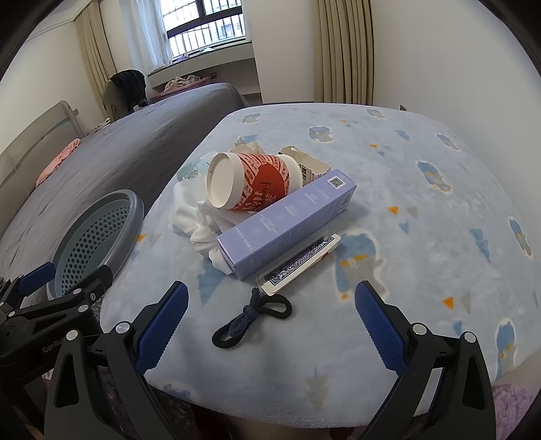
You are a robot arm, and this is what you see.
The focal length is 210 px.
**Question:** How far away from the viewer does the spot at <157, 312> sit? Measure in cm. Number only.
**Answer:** 7.7

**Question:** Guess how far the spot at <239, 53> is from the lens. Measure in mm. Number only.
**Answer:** 1536

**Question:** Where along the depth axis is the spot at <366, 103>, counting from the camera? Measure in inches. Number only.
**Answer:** 58.1

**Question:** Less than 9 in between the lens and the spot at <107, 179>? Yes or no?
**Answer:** No.

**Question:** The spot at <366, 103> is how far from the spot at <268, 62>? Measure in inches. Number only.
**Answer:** 38.2

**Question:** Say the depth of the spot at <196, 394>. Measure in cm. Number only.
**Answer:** 12.9

